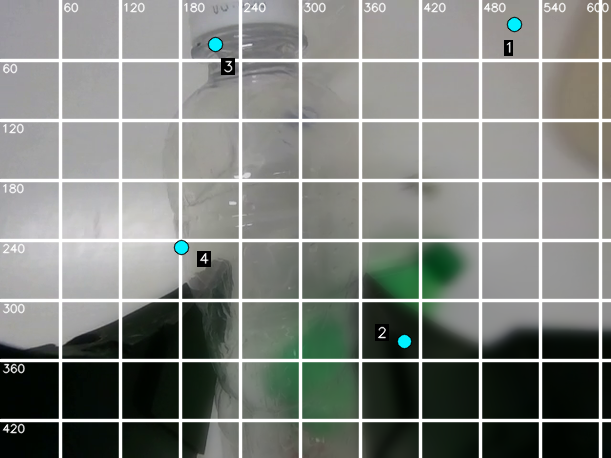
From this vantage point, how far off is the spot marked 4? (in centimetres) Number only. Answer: 27.3
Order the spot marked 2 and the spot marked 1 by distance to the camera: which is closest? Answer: spot marked 2
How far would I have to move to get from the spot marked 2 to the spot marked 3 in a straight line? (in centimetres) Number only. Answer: 9.9
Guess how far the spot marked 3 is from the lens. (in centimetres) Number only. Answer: 11.2
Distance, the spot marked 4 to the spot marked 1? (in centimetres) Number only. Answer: 34.7
